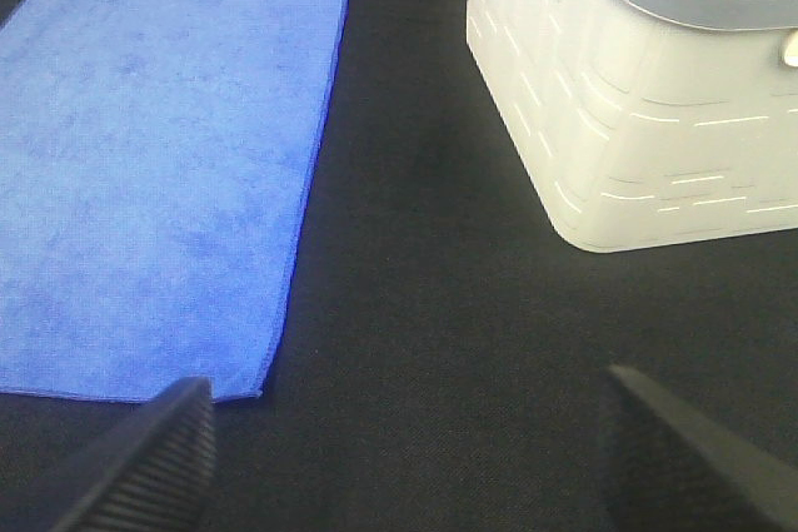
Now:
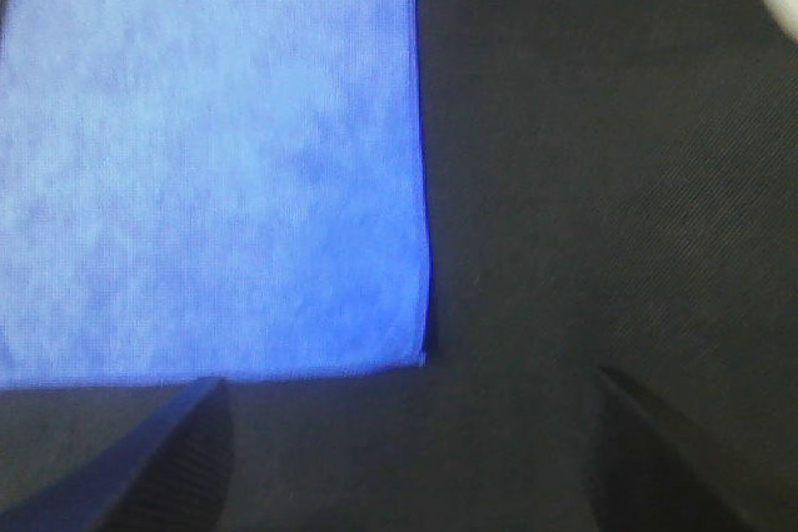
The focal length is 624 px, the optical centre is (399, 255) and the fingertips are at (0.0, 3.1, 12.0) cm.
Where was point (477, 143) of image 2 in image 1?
[339, 257]
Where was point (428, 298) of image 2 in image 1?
[274, 355]
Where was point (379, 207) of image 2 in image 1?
[250, 286]
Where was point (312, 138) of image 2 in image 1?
[208, 225]
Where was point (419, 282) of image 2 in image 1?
[269, 343]
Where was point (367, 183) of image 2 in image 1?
[246, 266]
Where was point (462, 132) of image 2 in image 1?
[329, 247]
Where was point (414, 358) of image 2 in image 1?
[252, 394]
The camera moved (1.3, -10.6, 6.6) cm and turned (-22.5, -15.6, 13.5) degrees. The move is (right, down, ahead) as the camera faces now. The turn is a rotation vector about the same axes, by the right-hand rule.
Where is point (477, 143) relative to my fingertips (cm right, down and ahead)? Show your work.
Same point in image 1: (339, 257)
Lens distortion: small
Without the rotation = (339, 257) rotated by (22.5, 15.6, -13.5) degrees = (484, -7)
Parallax in y = -7 - 143 = -150 px
Pixels from centre = -7 - 255 = -262 px
Depth = (focal length * move down - pixels from centre * move ahead) / parallax = (624 * (-10.6) - (-262) * 6.6) / (-150) = (-6614.4 - (-1729.2)) / (-150) = -4885.2 / (-150) = 32.6 cm
Right of the camera = (x - centre x) * depth / focal length = (477 - 399) * 32.6 / 624 = 4.1 cm
Down from the camera = (y - centre y) * depth / focal length = (143 - 255) * 32.6 / 624 = -5.9 cm
From the fingertips = (right, down, depth) - fingertips = (4.1, -5.9, 32.6) - (0.0, 3.1, 12.0) = (4.1, -9.0, 20.6) cm
Between the fingers? no
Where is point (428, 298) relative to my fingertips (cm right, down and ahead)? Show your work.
Same point in image 1: (274, 355)
Lens distortion: small
Without the rotation = (274, 355) rotated by (22.5, 15.6, -13.5) degrees = (443, 114)
Parallax in y = 114 - 298 = -184 px
Pixels from centre = 114 - 255 = -141 px
Depth = (focal length * move down - pixels from centre * move ahead) / parallax = (624 * (-10.6) - (-141) * 6.6) / (-184) = (-6614.4 - (-930.6)) / (-184) = -5683.8 / (-184) = 30.9 cm
Right of the camera = (x - centre x) * depth / focal length = (428 - 399) * 30.9 / 624 = 1.4 cm
Down from the camera = (y - centre y) * depth / focal length = (298 - 255) * 30.9 / 624 = 2.1 cm
From the fingertips = (right, down, depth) - fingertips = (1.4, 2.1, 30.9) - (0.0, 3.1, 12.0) = (1.4, -1.0, 18.9) cm
Between the fingers? no
